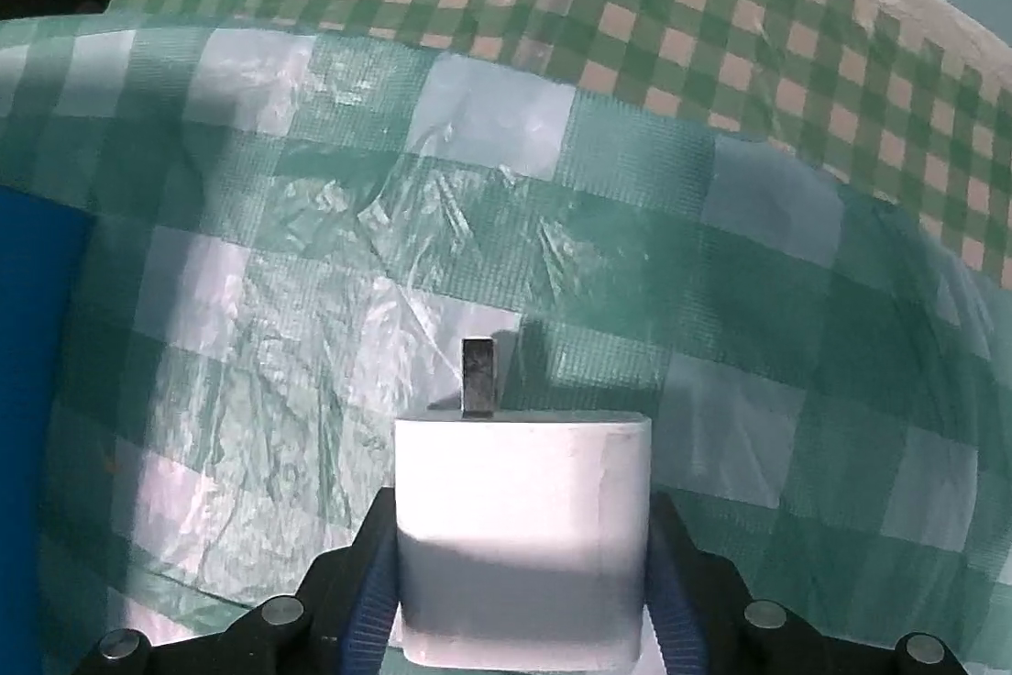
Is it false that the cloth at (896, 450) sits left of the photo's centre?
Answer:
yes
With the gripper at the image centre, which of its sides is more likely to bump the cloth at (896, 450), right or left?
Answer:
right
